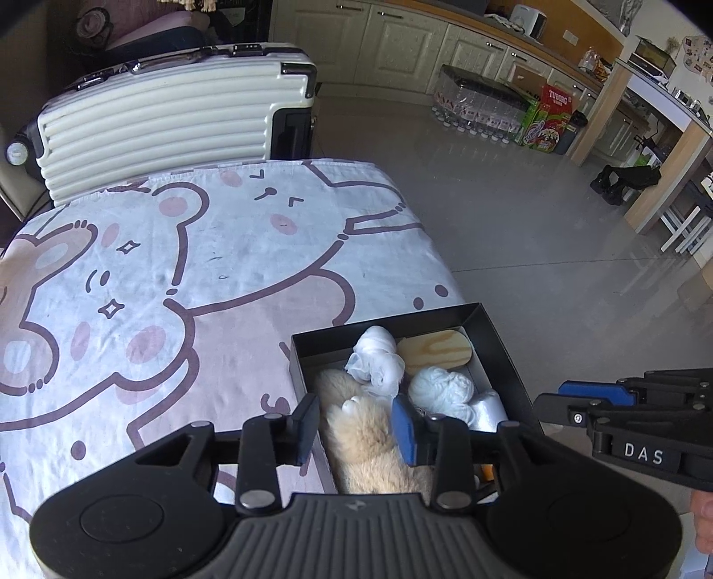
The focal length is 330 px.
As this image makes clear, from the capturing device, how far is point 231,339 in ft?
1.08

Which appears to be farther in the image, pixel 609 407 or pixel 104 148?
pixel 104 148

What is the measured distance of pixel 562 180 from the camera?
122.2cm

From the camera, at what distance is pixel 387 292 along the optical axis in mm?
401

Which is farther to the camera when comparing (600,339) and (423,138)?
(423,138)

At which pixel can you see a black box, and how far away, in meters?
(495, 340), 0.315 meters

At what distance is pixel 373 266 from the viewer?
0.42m

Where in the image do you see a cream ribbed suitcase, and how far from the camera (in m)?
(170, 120), 0.376 m

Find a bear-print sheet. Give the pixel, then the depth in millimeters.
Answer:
(178,276), 357 millimeters

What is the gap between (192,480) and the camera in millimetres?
63

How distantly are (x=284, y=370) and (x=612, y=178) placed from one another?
188.6 centimetres

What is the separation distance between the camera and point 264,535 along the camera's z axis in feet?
0.16

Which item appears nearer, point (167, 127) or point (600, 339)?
point (167, 127)

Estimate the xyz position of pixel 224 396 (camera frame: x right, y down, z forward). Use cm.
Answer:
(-12.5, 6.8, 29.5)

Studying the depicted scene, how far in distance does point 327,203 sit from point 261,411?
318 millimetres

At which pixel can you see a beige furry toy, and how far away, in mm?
(366, 432), 232 mm

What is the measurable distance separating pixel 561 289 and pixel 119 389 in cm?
94.6

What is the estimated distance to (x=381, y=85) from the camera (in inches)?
45.35

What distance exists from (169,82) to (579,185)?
5.541 ft

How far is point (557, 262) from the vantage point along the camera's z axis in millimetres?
826

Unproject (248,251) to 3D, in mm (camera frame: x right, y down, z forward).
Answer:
(-134, -92, 395)
